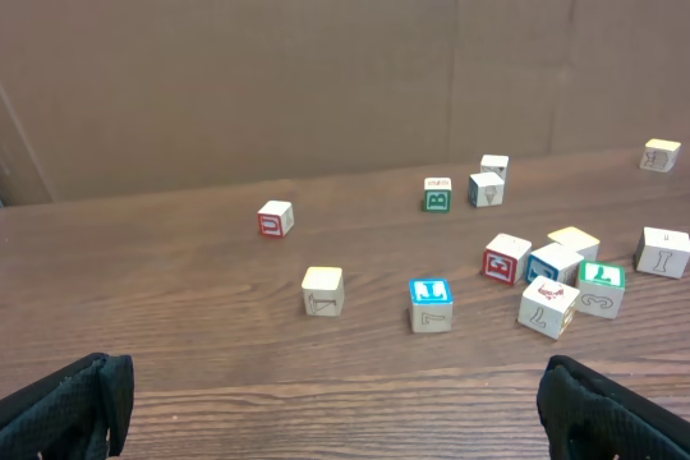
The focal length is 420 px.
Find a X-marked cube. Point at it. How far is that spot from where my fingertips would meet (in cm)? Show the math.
Where the fingertips would meet: pixel (315, 377), depth ~ 9.5 cm
X-marked cube: pixel (433, 300), depth ~ 31.2 cm
Forward = object depth - fingertip depth = 31.2 - 9.5 = 21.7 cm
Right of the fingertips ~ 8.7 cm
Down from the fingertips ~ 1.9 cm
Straight-line distance = sqrt(forward**2 + right**2 + down**2) = sqrt(21.7**2 + 8.7**2 + 1.9**2) = 23.5 cm
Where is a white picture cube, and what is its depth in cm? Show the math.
Position in the image: (666, 248)
Opposite edges: (659, 273), (668, 230)
Size in pixels = sqrt((668 - 659)**2 + (273 - 230)**2) = 44 px
Physical size ~ 3.8 cm
Distance = focal length * physical size / size in pixels = 420 * 3.8 / 44 = 36.3 cm
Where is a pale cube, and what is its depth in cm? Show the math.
Position in the image: (322, 285)
Opposite edges: (323, 267), (323, 316)
Size in pixels = 316 - 267 = 49 px
Physical size ~ 4.1 cm
Distance = focal length * physical size / size in pixels = 420 * 4.1 / 49 = 35.1 cm
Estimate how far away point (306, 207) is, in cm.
53.0
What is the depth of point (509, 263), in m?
0.356
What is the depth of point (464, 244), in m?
0.422
